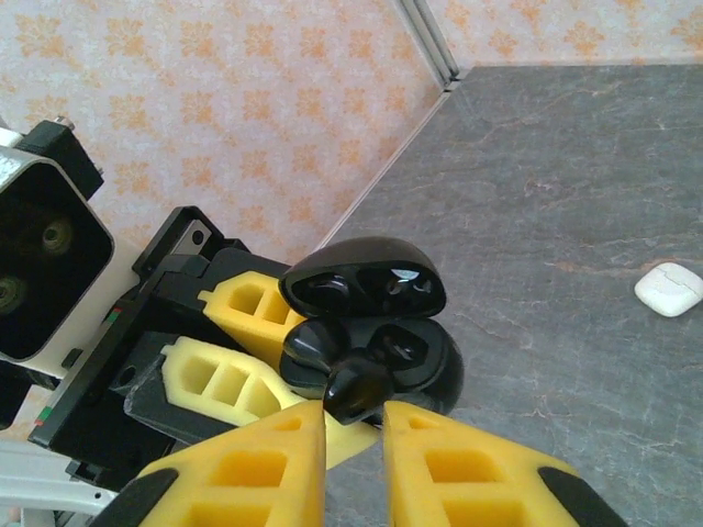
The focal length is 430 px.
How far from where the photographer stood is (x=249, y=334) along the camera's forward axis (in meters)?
0.134

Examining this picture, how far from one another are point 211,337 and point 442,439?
0.099m

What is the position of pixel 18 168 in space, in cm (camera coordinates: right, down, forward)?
(-7.7, -2.1, 9.7)

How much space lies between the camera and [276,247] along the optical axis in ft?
2.625

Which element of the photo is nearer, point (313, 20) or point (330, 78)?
point (313, 20)

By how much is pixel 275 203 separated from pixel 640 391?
60.2cm

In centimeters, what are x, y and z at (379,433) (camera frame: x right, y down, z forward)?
(0.7, 4.8, 11.8)

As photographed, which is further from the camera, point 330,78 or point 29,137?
point 330,78

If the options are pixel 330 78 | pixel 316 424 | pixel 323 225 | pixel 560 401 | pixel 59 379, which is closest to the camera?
pixel 316 424

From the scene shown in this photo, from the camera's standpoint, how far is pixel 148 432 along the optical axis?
0.144 meters

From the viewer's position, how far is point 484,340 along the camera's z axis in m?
0.476

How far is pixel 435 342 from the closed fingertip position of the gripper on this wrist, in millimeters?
26

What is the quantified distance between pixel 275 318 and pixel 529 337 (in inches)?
14.94

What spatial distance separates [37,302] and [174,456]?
0.071 metres

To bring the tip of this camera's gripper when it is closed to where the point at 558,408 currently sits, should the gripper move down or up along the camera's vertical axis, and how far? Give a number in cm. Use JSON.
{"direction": "down", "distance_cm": 10.3}

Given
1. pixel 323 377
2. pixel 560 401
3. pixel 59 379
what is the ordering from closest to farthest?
pixel 323 377 < pixel 59 379 < pixel 560 401

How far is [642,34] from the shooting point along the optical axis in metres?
0.546

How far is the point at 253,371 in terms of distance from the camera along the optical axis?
12.4cm

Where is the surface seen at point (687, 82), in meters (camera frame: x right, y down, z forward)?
(0.397, -0.213, 0.511)

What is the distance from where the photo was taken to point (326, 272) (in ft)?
0.365

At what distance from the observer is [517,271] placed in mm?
500

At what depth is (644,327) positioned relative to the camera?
391mm

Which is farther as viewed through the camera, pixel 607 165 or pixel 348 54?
pixel 348 54

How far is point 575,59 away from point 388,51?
319 mm

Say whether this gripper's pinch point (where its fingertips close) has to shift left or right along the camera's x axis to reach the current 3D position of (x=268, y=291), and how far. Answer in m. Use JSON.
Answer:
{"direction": "left", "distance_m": 0.029}

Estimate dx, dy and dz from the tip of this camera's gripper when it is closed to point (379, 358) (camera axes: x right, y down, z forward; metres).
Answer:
(0.005, -0.012, 0.006)

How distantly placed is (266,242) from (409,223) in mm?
279
